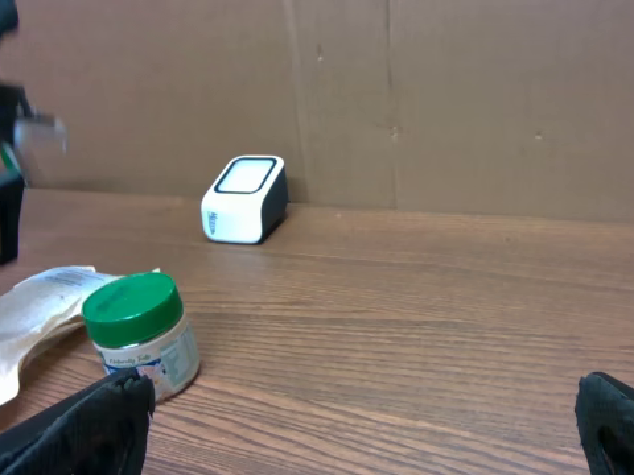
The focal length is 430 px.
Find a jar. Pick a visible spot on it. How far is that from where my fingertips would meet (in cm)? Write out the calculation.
Where the fingertips would meet: pixel (371, 393), depth ≈ 9.5 cm
Jar: pixel (136, 322), depth ≈ 29.9 cm
Forward = object depth - fingertip depth = 29.9 - 9.5 = 20.4 cm
Right of the fingertips ≈ -16.6 cm
Down from the fingertips ≈ 2.6 cm
Distance = √(forward² + right² + down²) = √(20.4² + (-16.6)² + 2.6²) = 26.4 cm
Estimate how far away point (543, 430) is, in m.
0.29
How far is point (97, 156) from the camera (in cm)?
81.1
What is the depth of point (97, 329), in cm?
29.8
